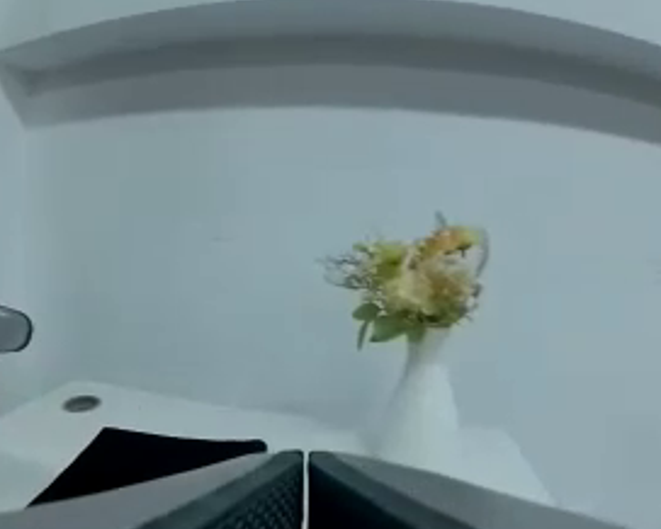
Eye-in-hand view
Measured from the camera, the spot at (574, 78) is 0.682 m away.
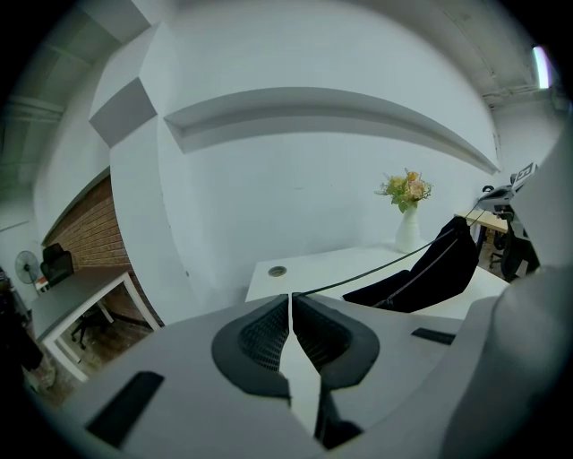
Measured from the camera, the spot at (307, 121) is 0.571 m away.
